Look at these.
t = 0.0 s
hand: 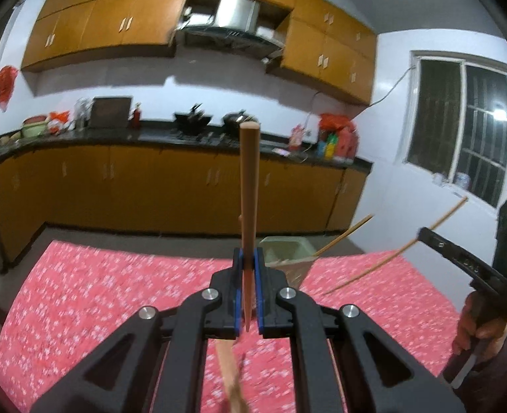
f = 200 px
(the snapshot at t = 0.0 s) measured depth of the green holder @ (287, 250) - 38 centimetres
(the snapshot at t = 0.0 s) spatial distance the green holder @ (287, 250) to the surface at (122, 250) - 135 centimetres
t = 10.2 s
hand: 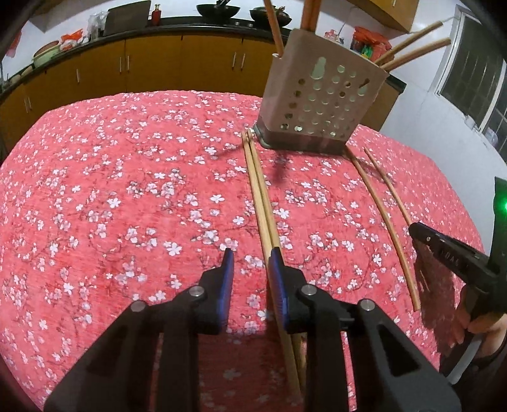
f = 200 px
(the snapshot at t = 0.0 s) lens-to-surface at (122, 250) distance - 124 centimetres
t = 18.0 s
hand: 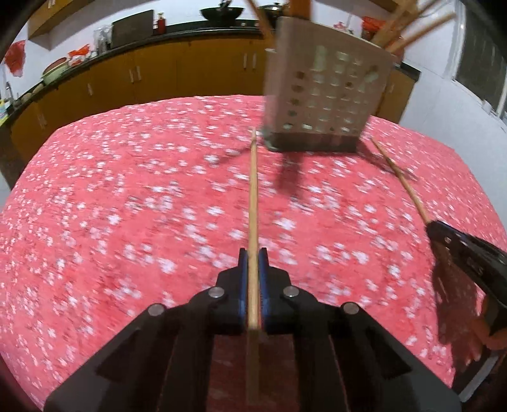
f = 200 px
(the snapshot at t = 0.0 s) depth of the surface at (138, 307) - 31 centimetres
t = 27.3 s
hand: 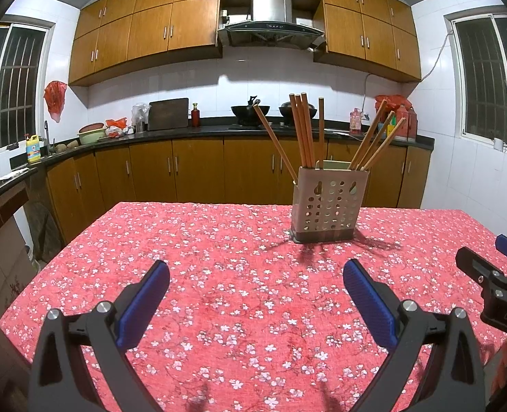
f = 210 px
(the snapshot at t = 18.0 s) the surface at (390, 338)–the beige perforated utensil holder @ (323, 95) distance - 20 centimetres
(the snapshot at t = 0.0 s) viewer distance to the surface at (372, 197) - 185 centimetres
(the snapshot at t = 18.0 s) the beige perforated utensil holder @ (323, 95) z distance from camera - 16 centimetres
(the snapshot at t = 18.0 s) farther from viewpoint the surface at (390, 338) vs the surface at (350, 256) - the surface at (350, 256)
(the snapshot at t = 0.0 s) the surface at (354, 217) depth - 209 centimetres
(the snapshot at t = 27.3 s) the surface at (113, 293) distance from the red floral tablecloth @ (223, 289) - 17 centimetres
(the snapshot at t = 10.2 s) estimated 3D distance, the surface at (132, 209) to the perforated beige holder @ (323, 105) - 22 centimetres
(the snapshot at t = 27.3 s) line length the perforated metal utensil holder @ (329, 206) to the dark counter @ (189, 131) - 141 centimetres
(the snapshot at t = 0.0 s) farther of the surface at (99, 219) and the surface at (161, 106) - the surface at (161, 106)
